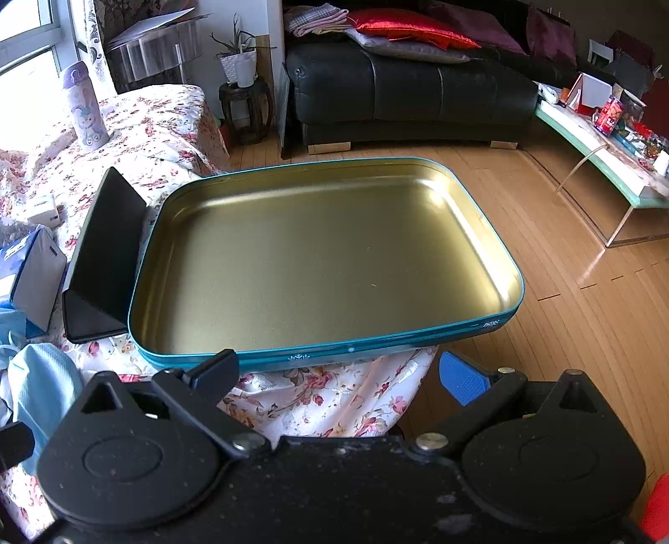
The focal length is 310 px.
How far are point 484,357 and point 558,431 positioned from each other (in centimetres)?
58.7

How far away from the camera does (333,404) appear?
0.220m

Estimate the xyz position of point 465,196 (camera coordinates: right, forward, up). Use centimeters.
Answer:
(12.0, 28.1, 7.8)

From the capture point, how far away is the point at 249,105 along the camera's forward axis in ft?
3.373

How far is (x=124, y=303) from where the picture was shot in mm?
196

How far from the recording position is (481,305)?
23.4cm

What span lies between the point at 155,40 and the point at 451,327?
1017mm

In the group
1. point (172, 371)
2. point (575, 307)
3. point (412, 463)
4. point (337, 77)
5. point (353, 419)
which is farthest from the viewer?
point (337, 77)

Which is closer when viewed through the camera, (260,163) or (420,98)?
(420,98)

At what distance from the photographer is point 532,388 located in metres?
0.083

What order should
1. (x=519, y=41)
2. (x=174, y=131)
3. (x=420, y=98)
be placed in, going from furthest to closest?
1. (x=519, y=41)
2. (x=420, y=98)
3. (x=174, y=131)

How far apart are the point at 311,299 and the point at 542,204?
3.337ft

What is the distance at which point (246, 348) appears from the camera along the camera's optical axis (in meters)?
0.204

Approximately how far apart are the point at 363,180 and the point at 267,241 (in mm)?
124

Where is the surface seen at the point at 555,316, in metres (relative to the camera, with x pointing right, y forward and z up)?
(0.521, 0.628, -0.099)

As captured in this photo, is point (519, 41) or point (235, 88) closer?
point (235, 88)

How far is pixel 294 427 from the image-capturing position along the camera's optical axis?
21.3cm

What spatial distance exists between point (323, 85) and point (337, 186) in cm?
69.1

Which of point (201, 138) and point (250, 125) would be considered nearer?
point (201, 138)

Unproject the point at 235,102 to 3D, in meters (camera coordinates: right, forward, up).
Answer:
(-0.399, 0.998, 0.655)

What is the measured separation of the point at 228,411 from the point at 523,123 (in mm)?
1368

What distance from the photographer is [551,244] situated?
2.569 ft

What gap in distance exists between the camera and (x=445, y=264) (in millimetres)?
260
